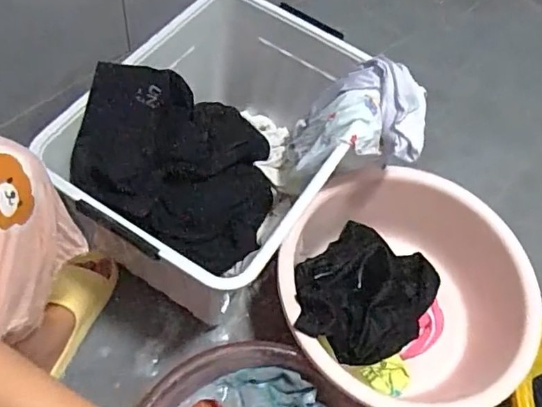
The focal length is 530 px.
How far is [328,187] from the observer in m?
0.833

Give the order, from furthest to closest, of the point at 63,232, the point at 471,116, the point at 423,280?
the point at 471,116, the point at 423,280, the point at 63,232

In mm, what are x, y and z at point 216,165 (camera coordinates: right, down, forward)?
(-91, -63, 881)

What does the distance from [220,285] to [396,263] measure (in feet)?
1.268

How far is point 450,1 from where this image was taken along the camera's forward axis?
1.406m

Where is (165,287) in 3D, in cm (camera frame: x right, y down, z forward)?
(-17.1, 13.7, 85.7)

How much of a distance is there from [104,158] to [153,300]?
25.3 centimetres

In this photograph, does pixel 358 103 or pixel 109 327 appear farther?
pixel 109 327

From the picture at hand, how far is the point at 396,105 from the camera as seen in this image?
72.7cm

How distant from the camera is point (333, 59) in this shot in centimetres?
85.8

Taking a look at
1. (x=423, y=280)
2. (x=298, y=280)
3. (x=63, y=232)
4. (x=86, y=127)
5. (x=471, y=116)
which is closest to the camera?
(x=63, y=232)

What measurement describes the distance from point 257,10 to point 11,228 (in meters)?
0.558

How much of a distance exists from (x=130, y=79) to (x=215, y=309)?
1.222 ft

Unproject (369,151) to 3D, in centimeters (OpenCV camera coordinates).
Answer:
(13.8, -7.3, 74.4)

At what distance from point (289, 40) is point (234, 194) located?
27.1 centimetres

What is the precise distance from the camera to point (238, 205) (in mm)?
906

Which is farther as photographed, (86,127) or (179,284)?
(179,284)

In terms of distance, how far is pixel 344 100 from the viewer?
76.0 cm

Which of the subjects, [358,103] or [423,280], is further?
[423,280]

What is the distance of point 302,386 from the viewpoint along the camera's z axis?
2.441ft

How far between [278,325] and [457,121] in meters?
0.663

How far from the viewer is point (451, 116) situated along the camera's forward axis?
1.220 meters

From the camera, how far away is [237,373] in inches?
29.58
